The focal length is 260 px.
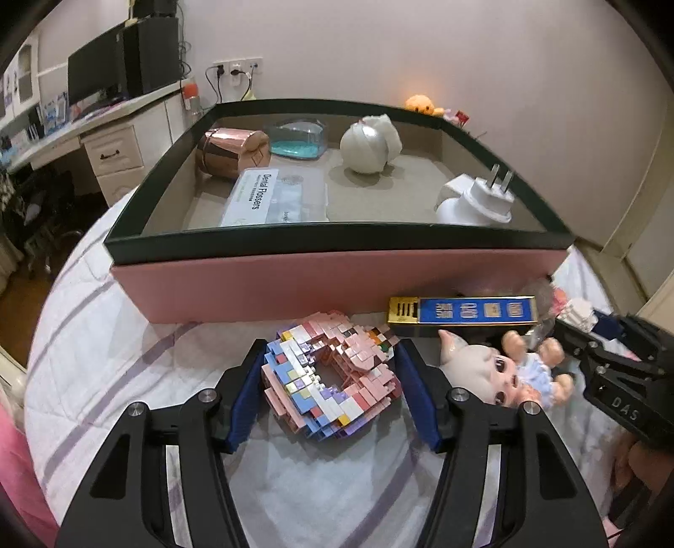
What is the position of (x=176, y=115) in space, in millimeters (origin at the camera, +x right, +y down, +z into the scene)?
(-700, -737, 851)

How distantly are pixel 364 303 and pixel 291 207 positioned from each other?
0.063 m

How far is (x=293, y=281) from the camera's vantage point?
108 mm

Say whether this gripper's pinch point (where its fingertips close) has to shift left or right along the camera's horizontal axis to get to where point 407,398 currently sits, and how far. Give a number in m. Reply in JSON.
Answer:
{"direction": "right", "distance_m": 0.030}

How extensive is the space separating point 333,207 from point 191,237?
0.124 meters

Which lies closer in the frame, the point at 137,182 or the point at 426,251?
the point at 426,251

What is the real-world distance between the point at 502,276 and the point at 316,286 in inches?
4.39

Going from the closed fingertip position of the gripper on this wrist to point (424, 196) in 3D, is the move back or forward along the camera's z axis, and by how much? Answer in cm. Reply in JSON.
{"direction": "forward", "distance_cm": 8.9}

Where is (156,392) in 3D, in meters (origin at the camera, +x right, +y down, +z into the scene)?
(-0.082, 0.054, 0.093)

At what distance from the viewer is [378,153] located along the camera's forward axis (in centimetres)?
20.9

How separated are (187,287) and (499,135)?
1670 millimetres

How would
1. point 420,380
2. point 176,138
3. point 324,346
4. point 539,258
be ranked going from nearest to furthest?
point 420,380
point 324,346
point 539,258
point 176,138

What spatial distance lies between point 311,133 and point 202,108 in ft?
4.026

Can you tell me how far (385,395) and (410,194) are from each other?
18.1 cm

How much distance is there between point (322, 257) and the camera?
0.099 metres

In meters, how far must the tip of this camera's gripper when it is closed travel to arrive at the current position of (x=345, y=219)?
0.092

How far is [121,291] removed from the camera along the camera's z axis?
0.124 meters

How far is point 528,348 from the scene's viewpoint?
93 mm

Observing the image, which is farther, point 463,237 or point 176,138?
point 176,138

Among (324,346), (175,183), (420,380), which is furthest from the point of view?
(175,183)

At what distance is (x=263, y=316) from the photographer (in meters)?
0.125

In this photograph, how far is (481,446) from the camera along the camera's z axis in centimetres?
5.0

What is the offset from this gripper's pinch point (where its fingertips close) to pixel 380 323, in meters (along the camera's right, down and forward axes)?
(0.026, -0.011, 0.003)

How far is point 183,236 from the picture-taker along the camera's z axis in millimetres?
84

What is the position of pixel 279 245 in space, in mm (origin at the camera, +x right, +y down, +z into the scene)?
(-19, -12, 93)

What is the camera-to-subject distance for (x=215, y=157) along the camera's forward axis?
0.180 metres

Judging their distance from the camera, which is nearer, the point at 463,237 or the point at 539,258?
the point at 463,237
